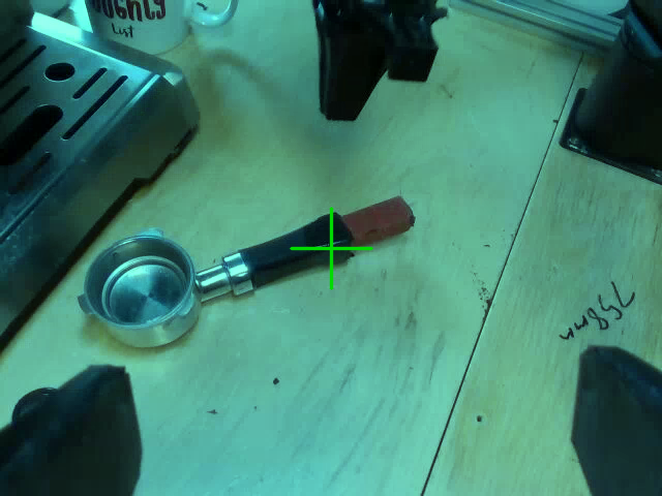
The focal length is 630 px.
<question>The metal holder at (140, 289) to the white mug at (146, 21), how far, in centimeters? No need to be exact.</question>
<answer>About 24 cm.</answer>
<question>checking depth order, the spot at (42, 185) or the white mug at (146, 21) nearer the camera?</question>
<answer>The spot at (42, 185).</answer>
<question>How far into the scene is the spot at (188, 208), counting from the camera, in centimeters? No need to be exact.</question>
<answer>About 43 cm.</answer>
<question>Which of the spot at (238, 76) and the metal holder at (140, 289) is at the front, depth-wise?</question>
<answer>The metal holder at (140, 289).</answer>
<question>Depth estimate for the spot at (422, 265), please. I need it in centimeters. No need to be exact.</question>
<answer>About 43 cm.</answer>
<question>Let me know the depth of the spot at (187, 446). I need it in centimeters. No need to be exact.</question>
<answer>About 34 cm.</answer>
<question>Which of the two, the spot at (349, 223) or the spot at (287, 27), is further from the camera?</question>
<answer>The spot at (287, 27).</answer>
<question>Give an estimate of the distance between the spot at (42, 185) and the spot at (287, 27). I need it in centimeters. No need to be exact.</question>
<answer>About 29 cm.</answer>
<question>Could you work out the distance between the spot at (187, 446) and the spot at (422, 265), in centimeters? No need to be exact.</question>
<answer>About 19 cm.</answer>
